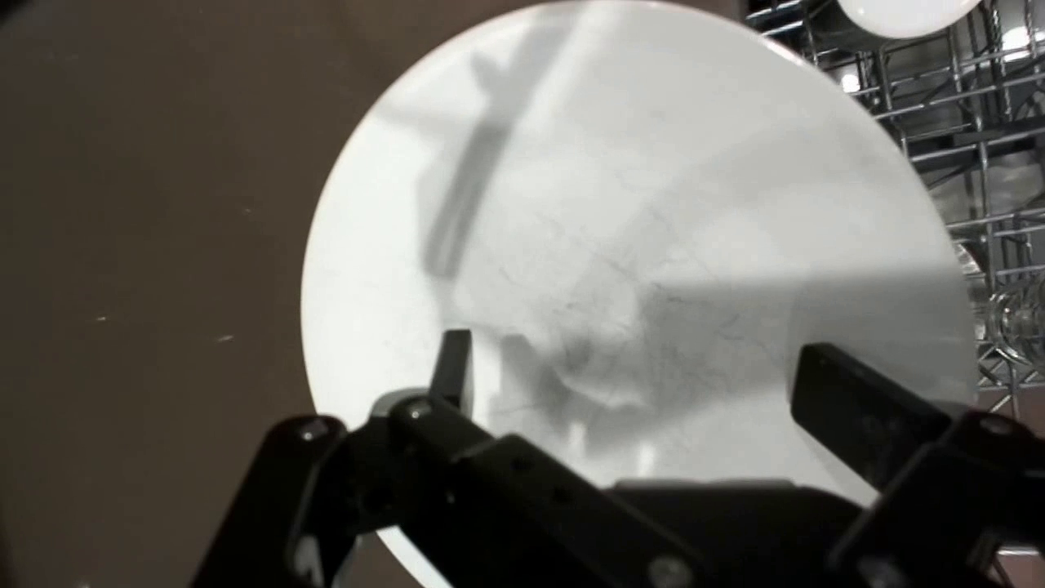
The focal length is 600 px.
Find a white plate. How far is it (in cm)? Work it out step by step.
Location: (622, 197)
Edge pixels: (314, 222), (956, 265)
Apparent span = sqrt((956 - 314)^2 + (265 - 222)^2) = 643 px
True span: about 17.0 cm
Distance = focal length * true span / apparent span = 600 * 17.0 / 643 = 15.9 cm
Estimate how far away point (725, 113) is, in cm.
14.1
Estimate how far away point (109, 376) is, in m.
0.31
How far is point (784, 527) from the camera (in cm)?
8.8
